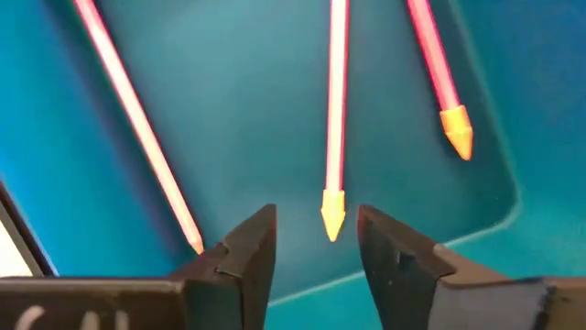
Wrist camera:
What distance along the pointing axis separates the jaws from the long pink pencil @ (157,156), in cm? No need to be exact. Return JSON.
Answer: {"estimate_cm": 5}
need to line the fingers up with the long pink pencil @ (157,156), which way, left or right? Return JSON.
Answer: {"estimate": "left"}
